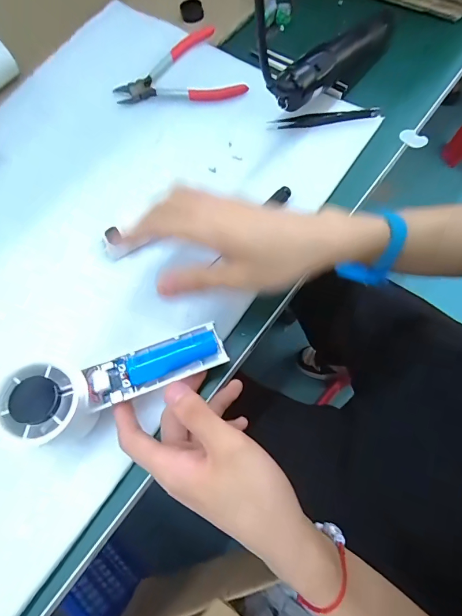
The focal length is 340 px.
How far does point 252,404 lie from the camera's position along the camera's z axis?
1.583ft

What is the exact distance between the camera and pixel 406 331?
0.435 metres

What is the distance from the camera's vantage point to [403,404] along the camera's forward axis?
44.2 cm

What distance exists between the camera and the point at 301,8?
0.442 m

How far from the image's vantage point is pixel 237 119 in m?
0.396

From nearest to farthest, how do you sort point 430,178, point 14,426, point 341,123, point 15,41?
point 14,426 → point 341,123 → point 15,41 → point 430,178

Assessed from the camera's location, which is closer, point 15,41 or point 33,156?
point 33,156

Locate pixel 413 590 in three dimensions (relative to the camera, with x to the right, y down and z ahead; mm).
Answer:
(196, 302, 361)

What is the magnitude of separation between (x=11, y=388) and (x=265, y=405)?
0.337 m

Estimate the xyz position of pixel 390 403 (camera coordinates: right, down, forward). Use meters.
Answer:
(0.212, 0.127, 0.448)

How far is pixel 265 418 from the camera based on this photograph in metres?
0.478

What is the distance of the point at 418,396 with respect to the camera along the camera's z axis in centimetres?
43.5

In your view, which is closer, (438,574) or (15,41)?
(438,574)

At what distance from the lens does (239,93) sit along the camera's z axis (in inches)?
15.29

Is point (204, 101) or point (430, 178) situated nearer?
point (204, 101)

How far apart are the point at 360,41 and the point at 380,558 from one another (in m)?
0.575

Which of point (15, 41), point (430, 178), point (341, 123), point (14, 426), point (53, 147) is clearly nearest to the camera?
point (14, 426)

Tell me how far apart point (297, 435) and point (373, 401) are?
113 mm

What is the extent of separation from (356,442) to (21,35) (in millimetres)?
1199

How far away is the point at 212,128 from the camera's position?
1.310 feet

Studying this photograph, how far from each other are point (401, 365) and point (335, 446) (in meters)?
0.139

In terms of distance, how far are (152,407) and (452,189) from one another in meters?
1.277

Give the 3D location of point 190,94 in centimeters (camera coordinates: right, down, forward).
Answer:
(-4.7, -24.8, 39.3)
